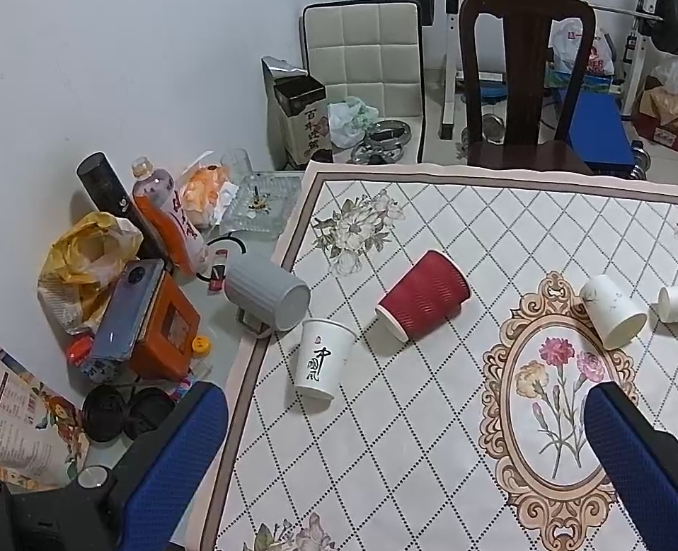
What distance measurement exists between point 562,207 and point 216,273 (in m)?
0.624

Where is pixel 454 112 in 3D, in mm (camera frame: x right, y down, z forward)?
(616, -893, 2198)

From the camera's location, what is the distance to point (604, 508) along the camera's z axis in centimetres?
39.9

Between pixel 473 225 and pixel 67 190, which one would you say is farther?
pixel 473 225

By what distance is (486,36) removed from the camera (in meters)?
2.077

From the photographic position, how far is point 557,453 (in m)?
0.458

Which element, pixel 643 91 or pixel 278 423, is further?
pixel 643 91

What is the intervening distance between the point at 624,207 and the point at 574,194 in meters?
0.103

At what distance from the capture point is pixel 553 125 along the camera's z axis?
5.266 feet

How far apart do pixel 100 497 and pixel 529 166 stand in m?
1.429

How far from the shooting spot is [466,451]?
48.9 centimetres

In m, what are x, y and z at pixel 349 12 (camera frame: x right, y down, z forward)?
(0.010, -0.883, 1.279)

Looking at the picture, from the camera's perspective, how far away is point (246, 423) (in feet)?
1.851

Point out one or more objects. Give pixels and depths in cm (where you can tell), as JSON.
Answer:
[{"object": "booklet", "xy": [22, 418]}, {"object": "dark wooden chair", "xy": [524, 75], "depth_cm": 116.2}, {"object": "red ribbed cup", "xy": [423, 296], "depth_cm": 56.1}, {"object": "orange box", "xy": [167, 330], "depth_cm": 58.8}, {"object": "grey mug", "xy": [267, 292], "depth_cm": 59.6}, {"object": "patterned tablecloth", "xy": [400, 457], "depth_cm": 50.1}]

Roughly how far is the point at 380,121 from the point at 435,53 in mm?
1159

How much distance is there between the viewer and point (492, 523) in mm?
427

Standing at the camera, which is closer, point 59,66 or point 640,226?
point 59,66

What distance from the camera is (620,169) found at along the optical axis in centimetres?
150.7
